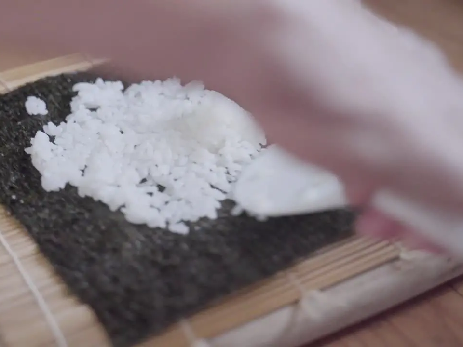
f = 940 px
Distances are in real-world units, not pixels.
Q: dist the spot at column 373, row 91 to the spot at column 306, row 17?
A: 3.5 centimeters
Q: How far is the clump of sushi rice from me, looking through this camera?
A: 56.2 centimeters
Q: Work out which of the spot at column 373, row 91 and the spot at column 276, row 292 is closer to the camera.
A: The spot at column 373, row 91
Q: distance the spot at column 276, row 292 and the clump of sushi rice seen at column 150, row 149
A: 13.1 centimeters
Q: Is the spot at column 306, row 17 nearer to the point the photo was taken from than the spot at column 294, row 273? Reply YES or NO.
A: YES
